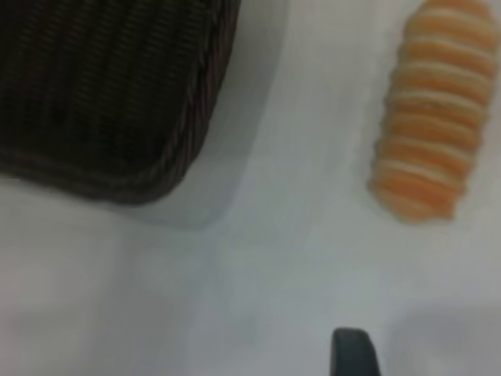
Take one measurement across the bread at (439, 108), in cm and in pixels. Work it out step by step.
Actual span ≈ 6.3 cm
Endpoints: (386, 96), (486, 120)
Span in pixels = √((486 − 386)² + (120 − 96)²) = 103 px
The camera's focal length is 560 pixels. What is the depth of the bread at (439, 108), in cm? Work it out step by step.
Depth = focal length × actual span ÷ span in pixels = 560 × 6.3 ÷ 103 = 34.3 cm
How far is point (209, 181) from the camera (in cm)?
40.9
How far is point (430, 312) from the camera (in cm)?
36.0
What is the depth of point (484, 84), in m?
0.348
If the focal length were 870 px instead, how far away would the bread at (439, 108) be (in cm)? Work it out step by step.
Depth = focal length × actual span ÷ span in pixels = 870 × 6.3 ÷ 103 = 53.2 cm
